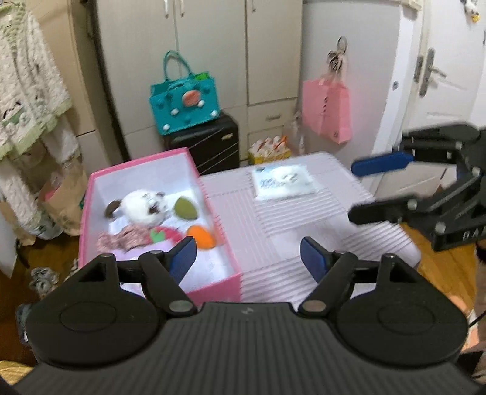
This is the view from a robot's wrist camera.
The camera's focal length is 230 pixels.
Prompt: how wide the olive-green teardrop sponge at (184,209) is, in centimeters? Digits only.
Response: 5.2

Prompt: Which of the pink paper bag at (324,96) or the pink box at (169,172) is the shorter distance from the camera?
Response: pink box

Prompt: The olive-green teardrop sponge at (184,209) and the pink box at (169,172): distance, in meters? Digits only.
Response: 0.086

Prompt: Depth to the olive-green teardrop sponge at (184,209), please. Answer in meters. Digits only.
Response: 0.427

